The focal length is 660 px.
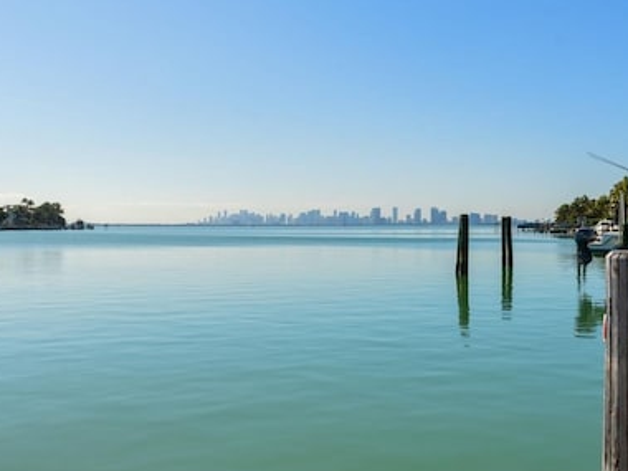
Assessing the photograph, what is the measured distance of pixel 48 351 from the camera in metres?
13.6

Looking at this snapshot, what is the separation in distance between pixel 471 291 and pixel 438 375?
647 inches

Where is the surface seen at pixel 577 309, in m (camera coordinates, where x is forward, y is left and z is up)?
(22.27, -8.45, -2.42)

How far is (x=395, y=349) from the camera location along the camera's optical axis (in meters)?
14.2

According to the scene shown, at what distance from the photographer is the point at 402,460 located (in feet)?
24.6

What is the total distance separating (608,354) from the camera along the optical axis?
13.9 feet

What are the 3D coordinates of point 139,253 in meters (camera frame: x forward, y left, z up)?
(64.39, 17.38, -1.82)

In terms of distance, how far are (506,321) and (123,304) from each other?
1213cm

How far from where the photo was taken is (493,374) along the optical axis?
39.6 feet

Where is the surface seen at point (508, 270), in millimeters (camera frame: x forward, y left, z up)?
(37812, -10655, -1939)

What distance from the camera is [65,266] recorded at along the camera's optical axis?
4271 cm

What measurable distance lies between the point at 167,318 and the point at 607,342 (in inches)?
623

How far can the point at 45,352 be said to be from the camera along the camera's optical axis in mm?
13427

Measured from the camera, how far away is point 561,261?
51.2 metres

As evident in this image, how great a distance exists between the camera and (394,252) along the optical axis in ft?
233
